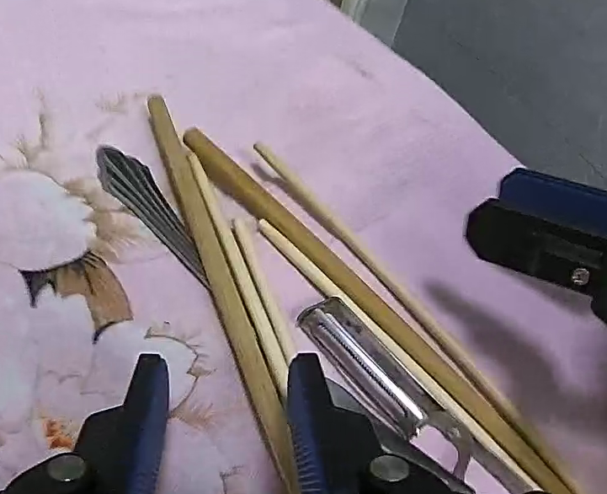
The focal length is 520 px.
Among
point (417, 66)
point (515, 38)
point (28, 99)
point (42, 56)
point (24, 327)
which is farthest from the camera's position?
point (417, 66)

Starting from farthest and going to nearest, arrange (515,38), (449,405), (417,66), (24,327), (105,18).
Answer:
(417,66), (515,38), (105,18), (449,405), (24,327)

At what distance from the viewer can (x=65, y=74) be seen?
0.216 meters

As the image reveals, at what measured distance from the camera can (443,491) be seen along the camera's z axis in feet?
0.249

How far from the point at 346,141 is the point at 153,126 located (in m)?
0.087

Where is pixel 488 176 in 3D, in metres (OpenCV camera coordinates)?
(0.092, -0.034, 0.243)

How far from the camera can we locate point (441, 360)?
0.535 feet

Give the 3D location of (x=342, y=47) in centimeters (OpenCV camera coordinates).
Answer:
(2.6, -12.1, 30.0)

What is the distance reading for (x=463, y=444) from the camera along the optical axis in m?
0.150

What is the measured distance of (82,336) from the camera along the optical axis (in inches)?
5.45

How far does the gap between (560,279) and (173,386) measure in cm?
11.3

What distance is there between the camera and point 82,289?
14.9 centimetres

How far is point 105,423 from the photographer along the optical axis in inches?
3.54

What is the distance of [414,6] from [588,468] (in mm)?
920

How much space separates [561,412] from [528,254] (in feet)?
0.231

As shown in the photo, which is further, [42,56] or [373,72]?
[373,72]

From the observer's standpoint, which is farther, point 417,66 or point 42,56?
point 417,66

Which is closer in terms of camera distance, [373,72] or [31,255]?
[31,255]

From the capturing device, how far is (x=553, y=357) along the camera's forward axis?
0.182 meters

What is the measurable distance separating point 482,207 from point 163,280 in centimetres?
10.2

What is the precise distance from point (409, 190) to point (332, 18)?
183 millimetres

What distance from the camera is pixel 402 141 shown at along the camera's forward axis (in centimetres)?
24.5

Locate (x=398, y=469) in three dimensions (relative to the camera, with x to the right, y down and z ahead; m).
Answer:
(0.017, 0.037, 0.081)
